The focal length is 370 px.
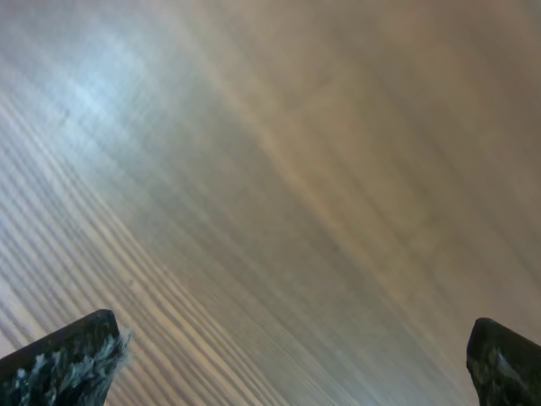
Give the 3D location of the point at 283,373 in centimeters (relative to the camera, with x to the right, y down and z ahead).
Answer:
(1.1, 13.8, 29.4)

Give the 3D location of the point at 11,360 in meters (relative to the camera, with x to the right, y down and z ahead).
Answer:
(-0.046, 0.028, 0.069)

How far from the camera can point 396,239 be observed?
1.095 ft

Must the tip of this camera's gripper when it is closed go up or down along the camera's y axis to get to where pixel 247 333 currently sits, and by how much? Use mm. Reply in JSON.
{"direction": "down", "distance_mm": 69}

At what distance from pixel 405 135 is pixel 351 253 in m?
0.128

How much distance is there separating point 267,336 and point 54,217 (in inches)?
7.02

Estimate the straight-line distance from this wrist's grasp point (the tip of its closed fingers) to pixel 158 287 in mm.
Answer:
203

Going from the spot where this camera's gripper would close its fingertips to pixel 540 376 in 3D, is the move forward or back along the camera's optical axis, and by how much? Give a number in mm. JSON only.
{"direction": "back", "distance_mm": 30}

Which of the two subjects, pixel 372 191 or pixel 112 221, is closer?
pixel 112 221

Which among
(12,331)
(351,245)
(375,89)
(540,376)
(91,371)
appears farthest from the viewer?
(375,89)

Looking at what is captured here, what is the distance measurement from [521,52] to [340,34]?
0.777ft

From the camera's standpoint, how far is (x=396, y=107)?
0.348m

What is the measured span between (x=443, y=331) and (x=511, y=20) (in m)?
0.362

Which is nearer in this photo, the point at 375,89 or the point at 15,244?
the point at 15,244

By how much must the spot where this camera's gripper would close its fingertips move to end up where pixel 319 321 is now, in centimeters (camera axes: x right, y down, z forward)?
(3.5, 6.6, 21.1)

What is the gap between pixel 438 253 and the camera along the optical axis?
345 mm

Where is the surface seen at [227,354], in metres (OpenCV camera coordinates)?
(-0.033, 0.117, 0.284)

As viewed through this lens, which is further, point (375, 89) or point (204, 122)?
point (375, 89)

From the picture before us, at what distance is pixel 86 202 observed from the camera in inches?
10.59

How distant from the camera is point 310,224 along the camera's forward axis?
31.2 cm

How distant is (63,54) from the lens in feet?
0.900

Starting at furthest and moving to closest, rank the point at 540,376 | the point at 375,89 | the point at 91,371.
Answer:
the point at 375,89, the point at 91,371, the point at 540,376

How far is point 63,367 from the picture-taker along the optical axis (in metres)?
0.077

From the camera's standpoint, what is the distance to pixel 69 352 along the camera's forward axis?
0.078 m

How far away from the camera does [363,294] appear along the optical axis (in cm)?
31.9

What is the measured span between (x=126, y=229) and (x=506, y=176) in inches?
14.96

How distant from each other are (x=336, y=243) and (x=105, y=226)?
18.3 centimetres
